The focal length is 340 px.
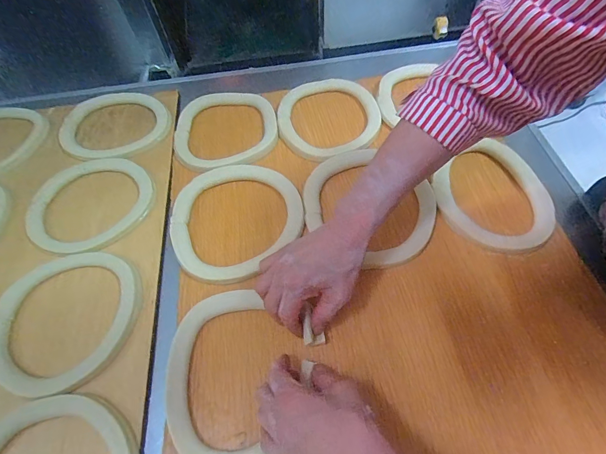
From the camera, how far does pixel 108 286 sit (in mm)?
421

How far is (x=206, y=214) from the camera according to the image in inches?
18.60

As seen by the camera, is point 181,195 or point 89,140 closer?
point 181,195

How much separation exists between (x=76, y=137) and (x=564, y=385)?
761 millimetres

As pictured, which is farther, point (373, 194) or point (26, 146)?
point (26, 146)

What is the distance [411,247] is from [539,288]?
153 mm

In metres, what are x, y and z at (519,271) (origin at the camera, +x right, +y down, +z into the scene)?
(0.262, 0.054, 0.409)

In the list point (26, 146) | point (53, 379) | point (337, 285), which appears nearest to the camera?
point (337, 285)

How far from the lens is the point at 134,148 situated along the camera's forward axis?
0.548m

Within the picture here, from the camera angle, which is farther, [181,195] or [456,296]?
[181,195]

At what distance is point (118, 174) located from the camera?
52.8 centimetres

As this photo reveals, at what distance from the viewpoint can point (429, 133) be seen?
32.1cm

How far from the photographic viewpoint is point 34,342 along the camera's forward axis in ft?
1.275

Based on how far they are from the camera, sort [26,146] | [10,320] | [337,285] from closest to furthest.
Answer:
[337,285] → [10,320] → [26,146]

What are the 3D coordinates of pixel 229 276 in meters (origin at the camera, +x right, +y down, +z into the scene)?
(-0.090, 0.060, 0.413)

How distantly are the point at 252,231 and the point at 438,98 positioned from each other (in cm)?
27.1

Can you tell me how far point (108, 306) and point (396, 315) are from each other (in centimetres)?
34.4

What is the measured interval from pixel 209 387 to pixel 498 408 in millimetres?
296

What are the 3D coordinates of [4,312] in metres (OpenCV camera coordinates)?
(-0.363, 0.104, 0.410)

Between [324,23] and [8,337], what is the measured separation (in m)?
2.111

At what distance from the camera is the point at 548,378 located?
0.350m

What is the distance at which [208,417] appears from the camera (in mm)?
342

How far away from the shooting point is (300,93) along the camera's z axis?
23.66 inches
